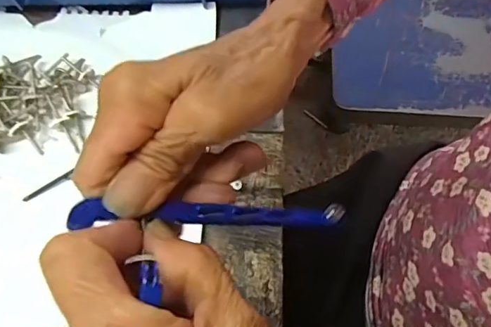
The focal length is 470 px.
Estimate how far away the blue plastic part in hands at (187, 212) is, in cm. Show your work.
Edges: (69, 214), (344, 212)
Physical size ~ 11.8 cm
Size in pixels = sqrt((344 - 69)**2 + (214 - 212)**2) = 275 px
Distance = focal length * physical size / size in pixels = 470 * 11.8 / 275 = 20.2 cm
